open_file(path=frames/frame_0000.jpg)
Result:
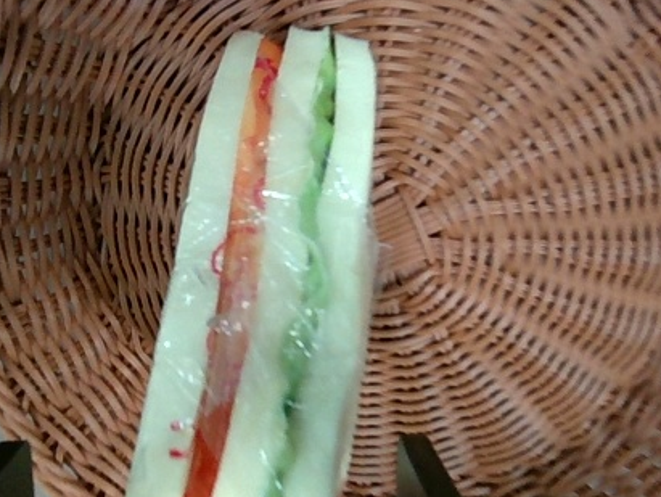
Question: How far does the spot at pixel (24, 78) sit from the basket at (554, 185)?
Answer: 177 millimeters

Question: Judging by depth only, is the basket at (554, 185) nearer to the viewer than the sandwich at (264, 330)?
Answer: No

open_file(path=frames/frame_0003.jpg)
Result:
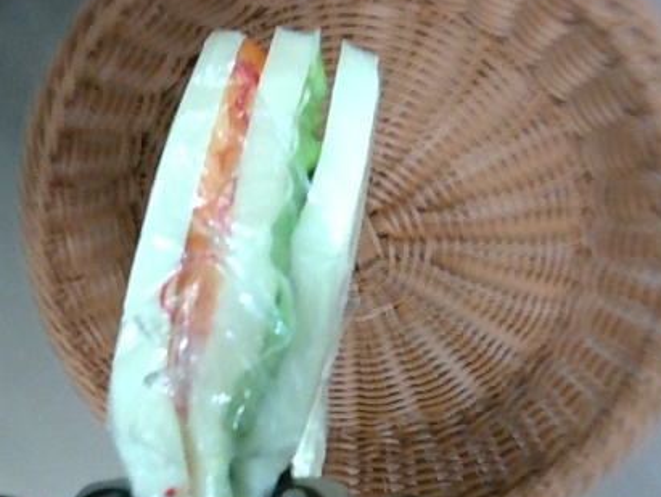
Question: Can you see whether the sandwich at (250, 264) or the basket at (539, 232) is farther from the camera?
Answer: The basket

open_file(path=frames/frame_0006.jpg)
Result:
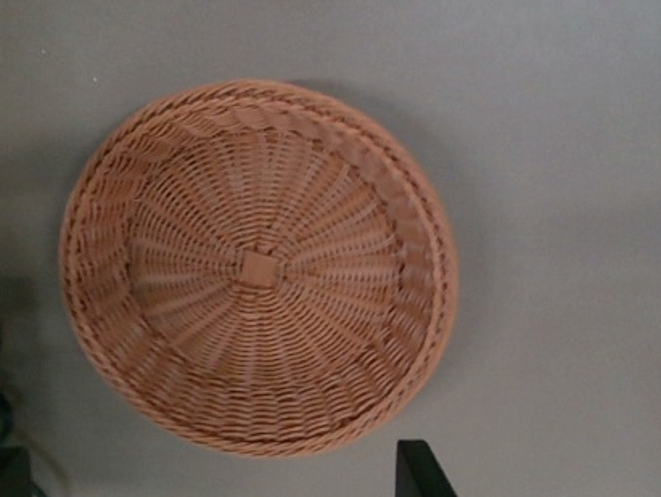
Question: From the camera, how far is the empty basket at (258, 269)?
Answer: 487 millimeters

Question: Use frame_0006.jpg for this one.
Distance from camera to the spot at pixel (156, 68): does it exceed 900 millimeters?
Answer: No

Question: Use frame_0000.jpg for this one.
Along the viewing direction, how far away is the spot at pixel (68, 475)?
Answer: 219 millimeters

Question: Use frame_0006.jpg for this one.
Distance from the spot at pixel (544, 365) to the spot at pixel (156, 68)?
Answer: 388 millimeters

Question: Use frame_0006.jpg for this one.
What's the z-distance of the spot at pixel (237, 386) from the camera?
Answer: 523 millimeters

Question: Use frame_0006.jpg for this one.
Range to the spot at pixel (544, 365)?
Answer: 521 millimeters

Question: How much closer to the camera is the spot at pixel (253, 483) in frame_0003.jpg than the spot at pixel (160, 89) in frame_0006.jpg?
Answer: 347 millimeters

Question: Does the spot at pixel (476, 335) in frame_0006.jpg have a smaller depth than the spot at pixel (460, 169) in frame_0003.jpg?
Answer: No

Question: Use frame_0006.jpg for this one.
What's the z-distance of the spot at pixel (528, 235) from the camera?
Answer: 486 millimeters

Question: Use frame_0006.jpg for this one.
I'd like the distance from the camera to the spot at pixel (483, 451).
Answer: 549 millimeters

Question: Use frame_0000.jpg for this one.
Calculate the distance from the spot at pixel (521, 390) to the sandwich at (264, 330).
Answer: 126 millimeters

